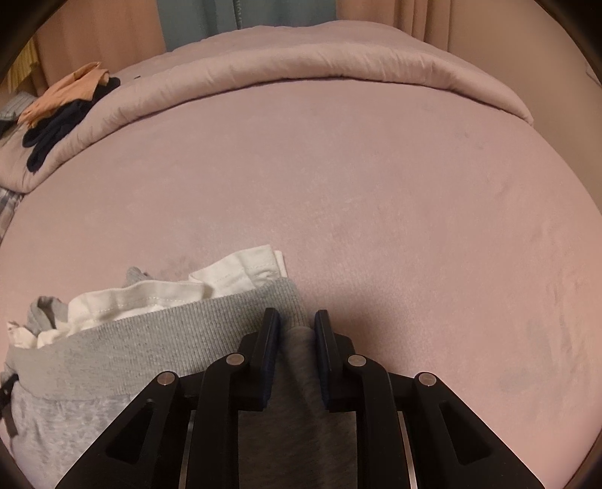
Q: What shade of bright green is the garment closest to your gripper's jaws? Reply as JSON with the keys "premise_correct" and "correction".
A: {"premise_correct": false, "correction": "The garment closest to the jaws is grey, not bright green."}
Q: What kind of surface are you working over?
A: A bed with a plain pink sheet
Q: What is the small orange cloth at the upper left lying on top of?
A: The orange cloth is lying on top of a dark, navy or black cloth.
Q: Given the folded pink quilt at pixel (301, 64) and the surface at (330, 193), return the one closer to the camera.
A: surface at (330, 193)
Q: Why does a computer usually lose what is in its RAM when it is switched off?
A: Ordinary RAM is volatile, meaning it needs constant power to hold its data.
